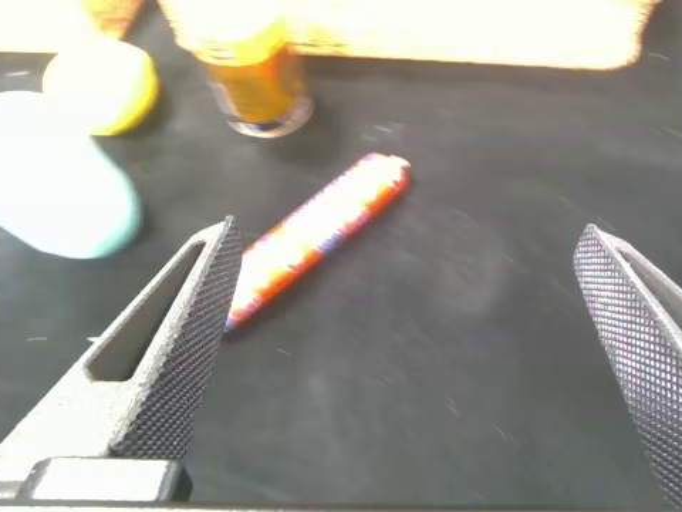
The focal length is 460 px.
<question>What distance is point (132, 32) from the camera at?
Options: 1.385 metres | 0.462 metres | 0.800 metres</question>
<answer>0.462 metres</answer>
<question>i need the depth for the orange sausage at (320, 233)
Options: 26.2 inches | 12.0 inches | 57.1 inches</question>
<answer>12.0 inches</answer>
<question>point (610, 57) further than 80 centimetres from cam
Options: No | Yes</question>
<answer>No</answer>
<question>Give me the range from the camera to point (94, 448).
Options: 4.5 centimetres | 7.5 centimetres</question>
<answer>7.5 centimetres</answer>
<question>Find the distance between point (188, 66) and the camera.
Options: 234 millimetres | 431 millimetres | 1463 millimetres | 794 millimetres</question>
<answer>431 millimetres</answer>
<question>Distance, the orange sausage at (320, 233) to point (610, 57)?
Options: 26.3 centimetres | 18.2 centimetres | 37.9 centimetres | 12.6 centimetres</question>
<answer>26.3 centimetres</answer>
